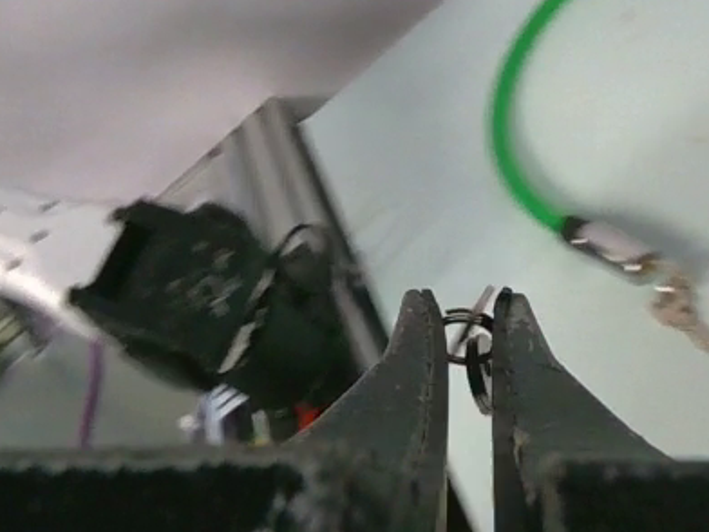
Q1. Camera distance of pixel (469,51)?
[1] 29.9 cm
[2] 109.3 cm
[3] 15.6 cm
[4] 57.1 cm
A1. 4

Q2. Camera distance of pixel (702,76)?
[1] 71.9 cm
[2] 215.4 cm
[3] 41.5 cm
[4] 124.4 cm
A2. 3

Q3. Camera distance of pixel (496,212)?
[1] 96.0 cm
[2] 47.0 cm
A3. 2

